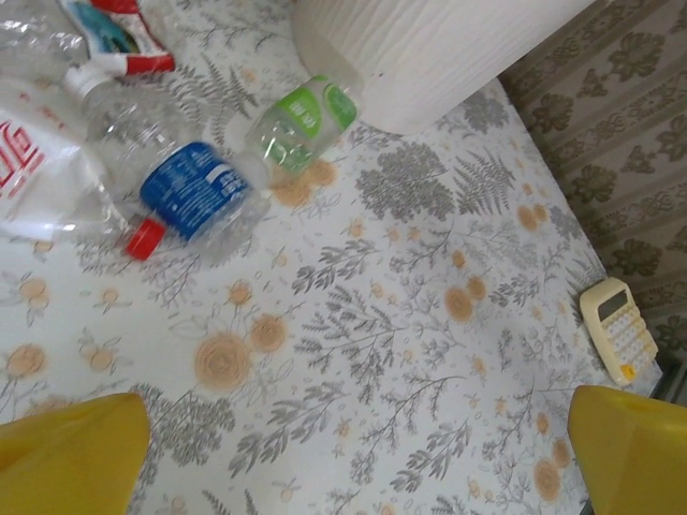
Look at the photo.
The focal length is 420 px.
The distance from the camera to the point at (605, 206) is 27 inches.
From the camera's viewpoint, the farther of the bin wall at (429, 49) and the pale yellow calculator at (620, 326) is the pale yellow calculator.
Of the red cap at (145, 238) and the green-labelled bottle at (301, 116), the one sitting further away is the green-labelled bottle.
Of the point at (217, 102) and the point at (78, 135), the lower depth value goes to the point at (78, 135).
Between the point at (661, 79) and the point at (91, 323), the more distant from the lens is the point at (661, 79).
